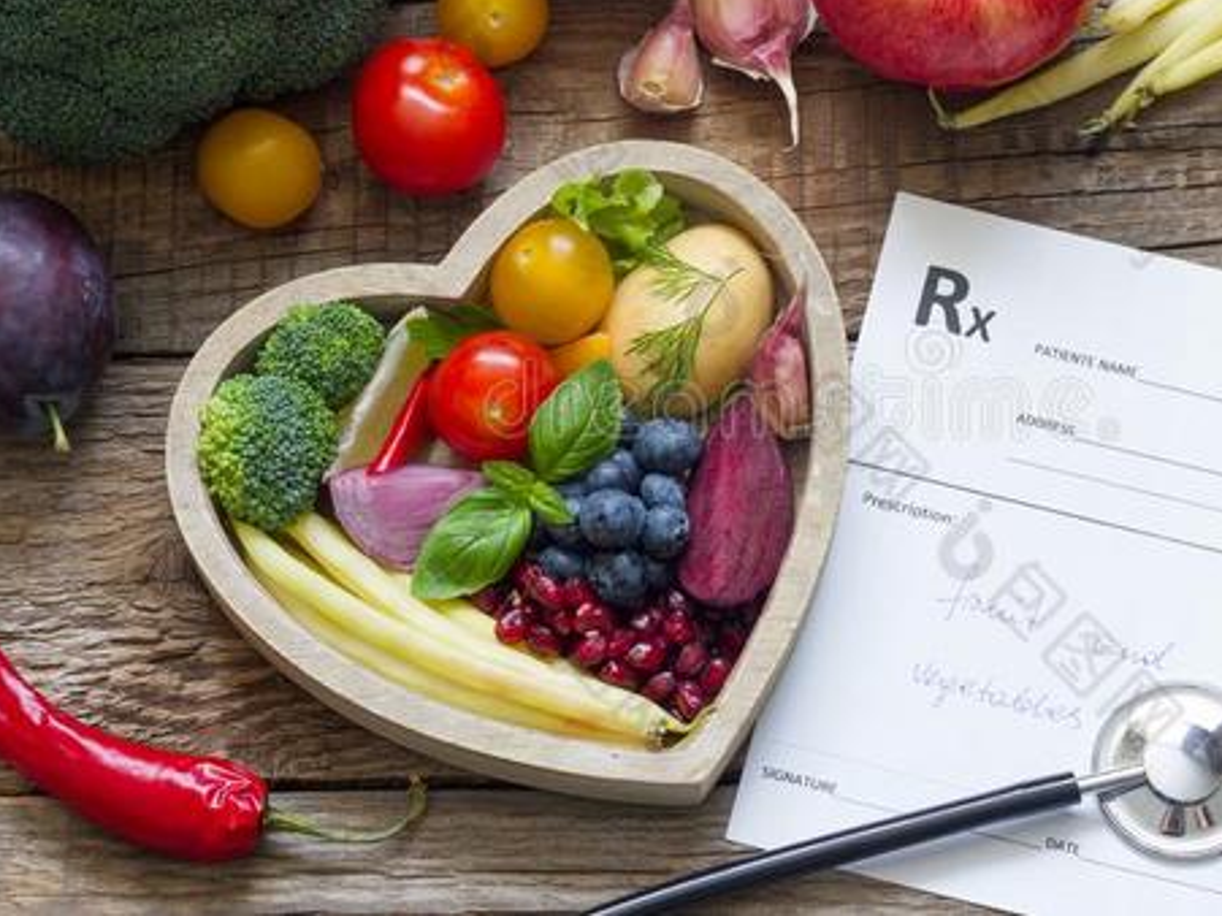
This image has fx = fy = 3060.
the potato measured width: 3.6 centimeters
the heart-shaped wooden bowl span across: 15.9 centimeters
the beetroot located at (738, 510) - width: 2.5 centimeters
